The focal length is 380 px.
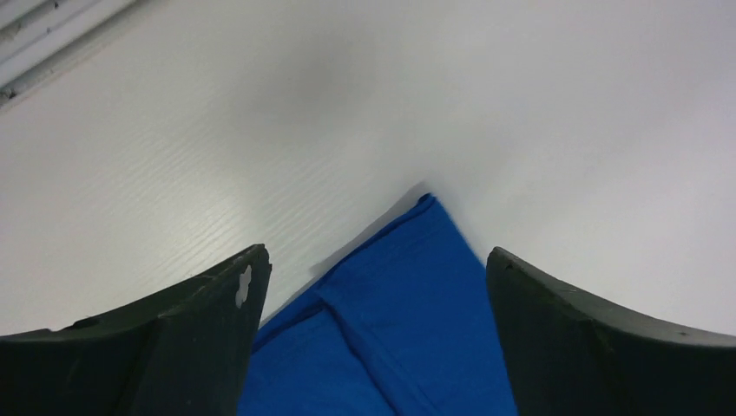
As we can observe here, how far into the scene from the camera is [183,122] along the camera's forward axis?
8.92 inches

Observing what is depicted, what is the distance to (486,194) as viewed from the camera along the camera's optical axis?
0.917 ft

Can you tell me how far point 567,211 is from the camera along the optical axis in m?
0.297

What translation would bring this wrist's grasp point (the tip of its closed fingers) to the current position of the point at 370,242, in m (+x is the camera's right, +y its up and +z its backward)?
(-0.003, -0.005, -0.115)

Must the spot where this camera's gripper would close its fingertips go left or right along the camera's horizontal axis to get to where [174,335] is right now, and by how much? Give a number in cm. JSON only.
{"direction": "left", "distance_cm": 4.4}

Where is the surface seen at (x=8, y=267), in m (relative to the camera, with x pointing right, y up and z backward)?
(-0.216, -0.035, -0.219)

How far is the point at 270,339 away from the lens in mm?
261

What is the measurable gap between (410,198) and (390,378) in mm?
139

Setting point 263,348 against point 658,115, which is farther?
point 658,115

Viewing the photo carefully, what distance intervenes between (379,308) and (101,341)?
0.737 feet

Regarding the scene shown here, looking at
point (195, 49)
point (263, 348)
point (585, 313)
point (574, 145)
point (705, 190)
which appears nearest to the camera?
point (585, 313)

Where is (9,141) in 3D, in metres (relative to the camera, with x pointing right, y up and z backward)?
(-0.205, 0.037, -0.208)

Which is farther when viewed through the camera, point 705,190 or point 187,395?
point 705,190

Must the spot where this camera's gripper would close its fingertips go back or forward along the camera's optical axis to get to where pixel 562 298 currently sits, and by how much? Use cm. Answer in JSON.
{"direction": "back", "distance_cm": 5.7}

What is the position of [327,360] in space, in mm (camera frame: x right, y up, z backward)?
(-34, -111, -272)

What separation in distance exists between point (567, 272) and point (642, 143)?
0.400 feet

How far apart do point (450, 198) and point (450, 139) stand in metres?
0.042

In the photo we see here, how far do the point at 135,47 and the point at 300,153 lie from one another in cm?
11.1

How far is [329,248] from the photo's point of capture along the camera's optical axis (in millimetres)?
260

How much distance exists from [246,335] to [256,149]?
0.469ft

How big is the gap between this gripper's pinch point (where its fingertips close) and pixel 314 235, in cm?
11.4

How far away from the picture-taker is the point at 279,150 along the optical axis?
24.2cm

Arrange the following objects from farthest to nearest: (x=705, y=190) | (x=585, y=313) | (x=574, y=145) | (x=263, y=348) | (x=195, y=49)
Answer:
1. (x=705, y=190)
2. (x=574, y=145)
3. (x=263, y=348)
4. (x=195, y=49)
5. (x=585, y=313)

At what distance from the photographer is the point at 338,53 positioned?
9.45 inches

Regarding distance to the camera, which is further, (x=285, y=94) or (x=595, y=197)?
(x=595, y=197)

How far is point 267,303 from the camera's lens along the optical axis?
256mm

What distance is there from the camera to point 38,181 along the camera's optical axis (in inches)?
8.45
